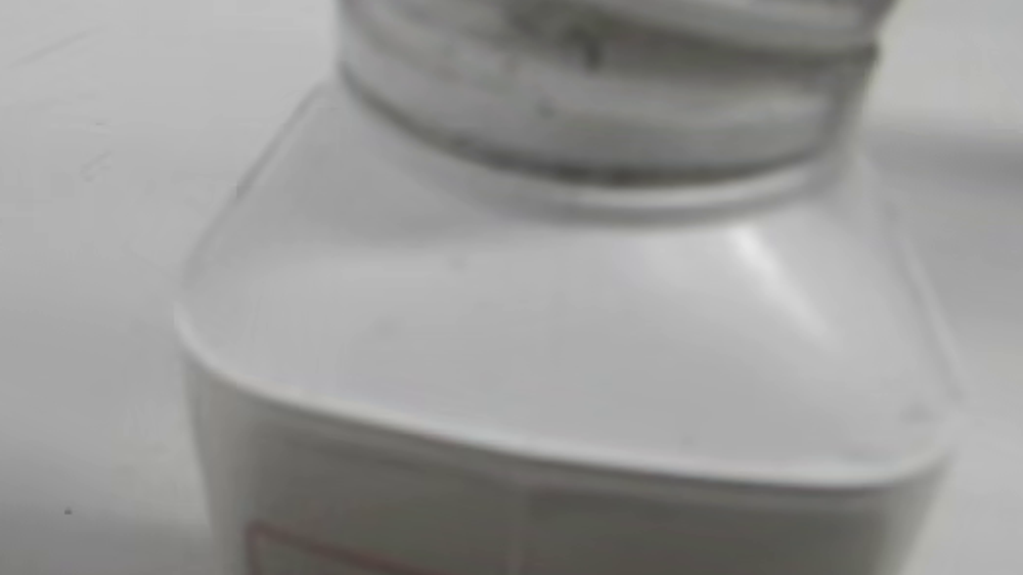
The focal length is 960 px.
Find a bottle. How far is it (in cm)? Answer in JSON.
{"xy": [576, 401], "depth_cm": 19.4}
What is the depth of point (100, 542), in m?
0.162
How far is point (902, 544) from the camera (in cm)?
17.4
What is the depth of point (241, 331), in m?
0.203
